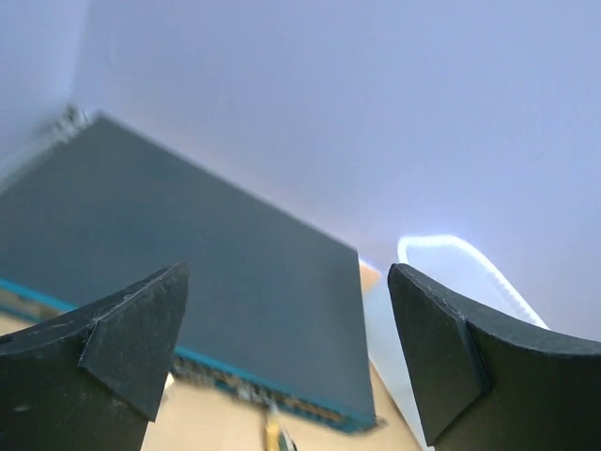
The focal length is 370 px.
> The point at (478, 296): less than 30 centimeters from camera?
no
